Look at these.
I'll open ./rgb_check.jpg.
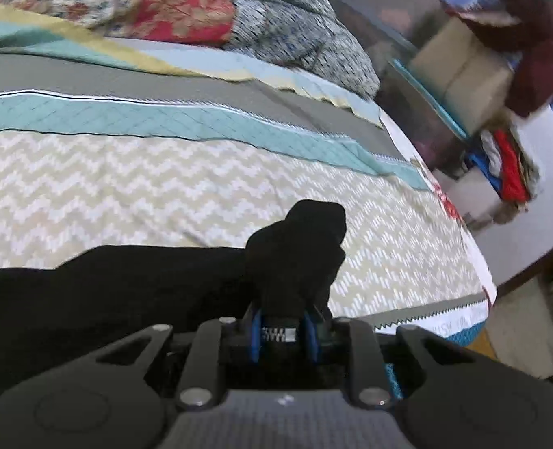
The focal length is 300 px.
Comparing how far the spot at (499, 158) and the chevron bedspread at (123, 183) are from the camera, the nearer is the chevron bedspread at (123, 183).
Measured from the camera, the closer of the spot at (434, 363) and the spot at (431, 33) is the spot at (434, 363).
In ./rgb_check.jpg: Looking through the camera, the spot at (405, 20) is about 820 mm away.
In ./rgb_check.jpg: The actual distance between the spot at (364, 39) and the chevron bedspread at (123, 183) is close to 1020 mm.
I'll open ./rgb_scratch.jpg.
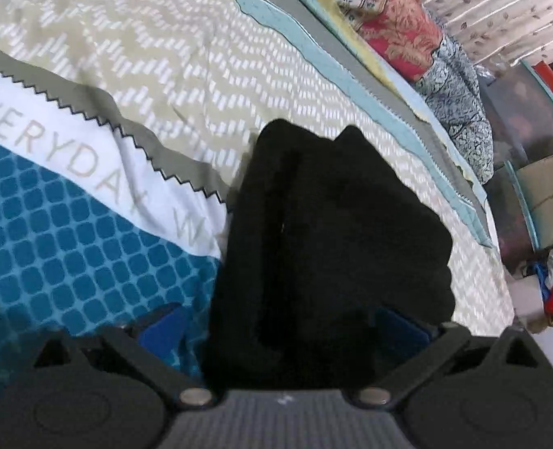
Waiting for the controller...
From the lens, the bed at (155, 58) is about 175 mm away.
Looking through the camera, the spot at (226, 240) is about 169 mm away.
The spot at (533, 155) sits 817 mm from the camera.
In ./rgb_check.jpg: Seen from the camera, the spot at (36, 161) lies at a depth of 251 mm.
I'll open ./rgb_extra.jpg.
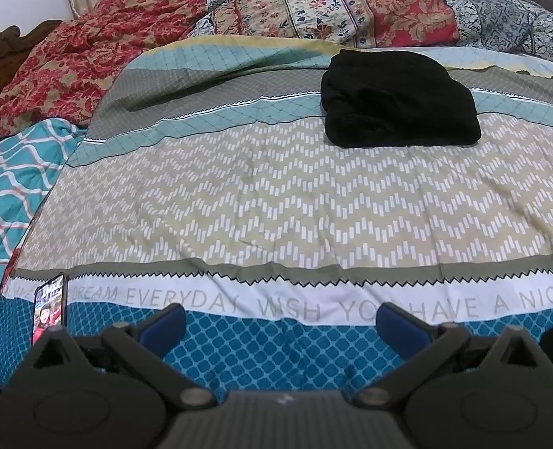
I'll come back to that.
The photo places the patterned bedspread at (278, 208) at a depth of 332 mm.
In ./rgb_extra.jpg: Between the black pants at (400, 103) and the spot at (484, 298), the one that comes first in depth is the spot at (484, 298).
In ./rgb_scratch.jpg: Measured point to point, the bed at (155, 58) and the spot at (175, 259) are 140 mm apart.
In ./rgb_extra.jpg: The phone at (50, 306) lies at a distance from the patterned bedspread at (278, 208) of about 335 mm.
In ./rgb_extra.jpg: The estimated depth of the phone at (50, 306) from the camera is 315 mm.
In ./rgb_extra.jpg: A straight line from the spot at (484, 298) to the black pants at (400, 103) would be 257 mm long.
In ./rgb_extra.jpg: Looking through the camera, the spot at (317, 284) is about 264 mm away.
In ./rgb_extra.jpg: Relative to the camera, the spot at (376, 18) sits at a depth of 509 mm.
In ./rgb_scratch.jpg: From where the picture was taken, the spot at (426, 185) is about 432 mm away.
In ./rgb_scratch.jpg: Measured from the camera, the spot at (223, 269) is 157 mm away.
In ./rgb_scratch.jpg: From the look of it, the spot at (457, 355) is 71 mm from the camera.
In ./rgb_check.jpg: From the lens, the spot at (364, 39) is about 927 mm away.
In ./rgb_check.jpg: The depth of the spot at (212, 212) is 324 mm.
